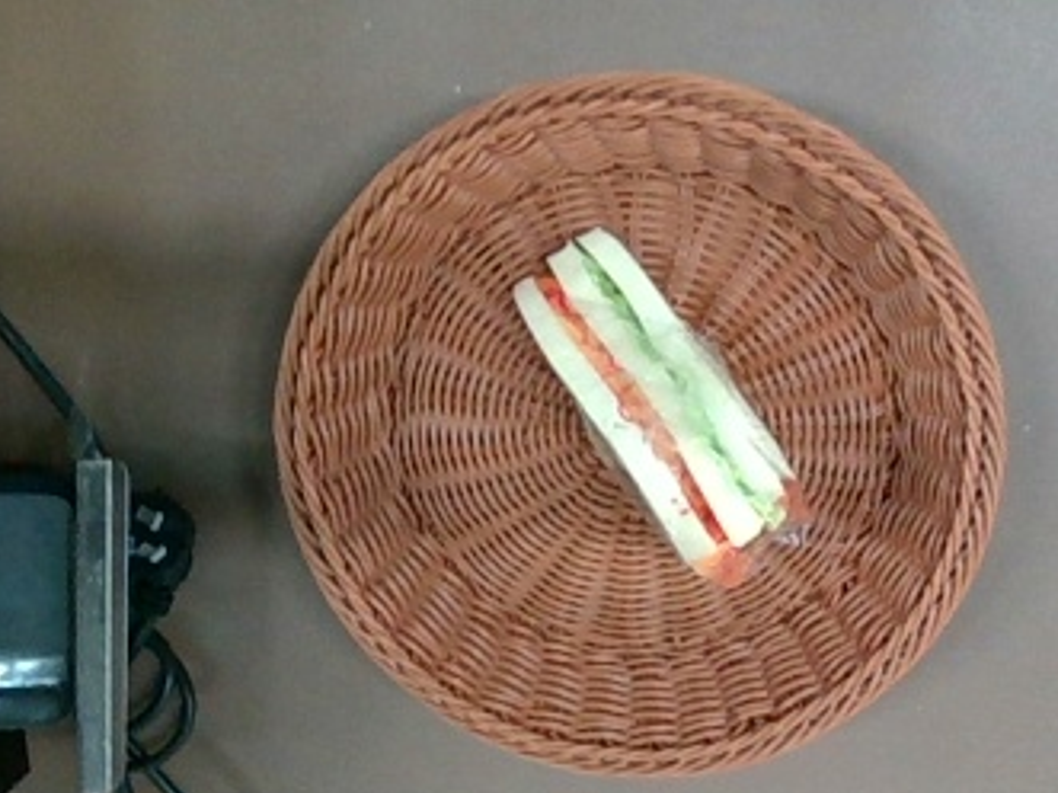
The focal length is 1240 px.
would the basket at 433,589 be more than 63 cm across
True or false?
False.
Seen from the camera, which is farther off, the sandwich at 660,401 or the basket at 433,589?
basket
